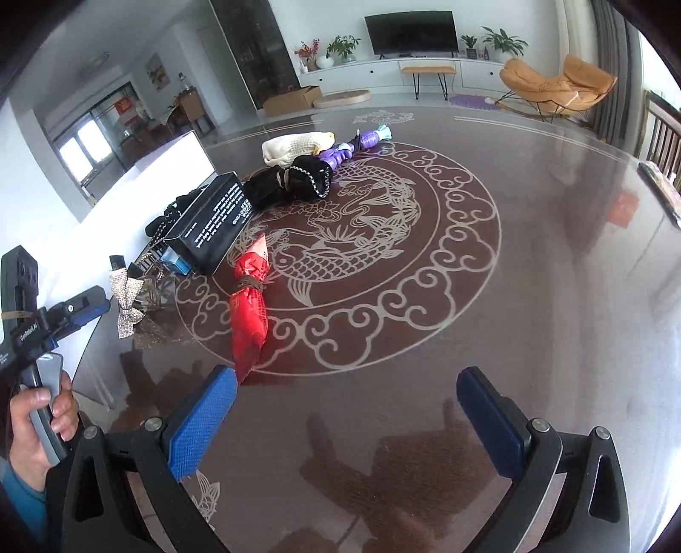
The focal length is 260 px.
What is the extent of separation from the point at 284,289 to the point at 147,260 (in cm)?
23.2

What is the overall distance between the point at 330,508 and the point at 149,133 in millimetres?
5126

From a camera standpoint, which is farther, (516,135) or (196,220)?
(516,135)

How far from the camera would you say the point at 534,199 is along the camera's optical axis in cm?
20.0

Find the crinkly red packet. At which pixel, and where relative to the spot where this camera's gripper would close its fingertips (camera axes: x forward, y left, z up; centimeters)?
(249,315), offset (3.9, 6.5, 2.1)

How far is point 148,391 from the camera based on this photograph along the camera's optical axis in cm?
18.0

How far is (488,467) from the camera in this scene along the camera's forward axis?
0.102 metres

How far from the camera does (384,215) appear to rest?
0.229m

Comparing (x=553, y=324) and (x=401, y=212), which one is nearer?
(x=553, y=324)

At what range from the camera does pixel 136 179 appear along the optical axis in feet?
0.948

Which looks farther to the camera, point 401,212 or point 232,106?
point 232,106

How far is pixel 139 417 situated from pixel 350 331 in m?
0.215

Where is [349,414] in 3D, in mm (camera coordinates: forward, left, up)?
(140, -2, -71)

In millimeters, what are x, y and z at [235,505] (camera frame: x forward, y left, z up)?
(116, 71, -138)

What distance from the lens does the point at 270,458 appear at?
13.3cm

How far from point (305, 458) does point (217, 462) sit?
6.7 centimetres

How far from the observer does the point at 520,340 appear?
13.7 cm

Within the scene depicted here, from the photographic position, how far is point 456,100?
170.5 centimetres
